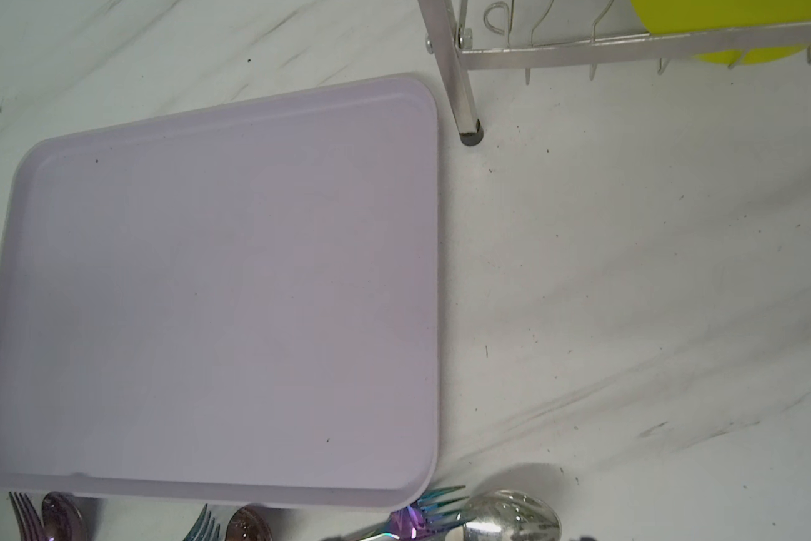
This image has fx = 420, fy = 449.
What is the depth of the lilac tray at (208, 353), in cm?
29.4
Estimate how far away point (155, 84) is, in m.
0.357
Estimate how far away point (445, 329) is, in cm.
26.5
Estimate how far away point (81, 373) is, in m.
0.318
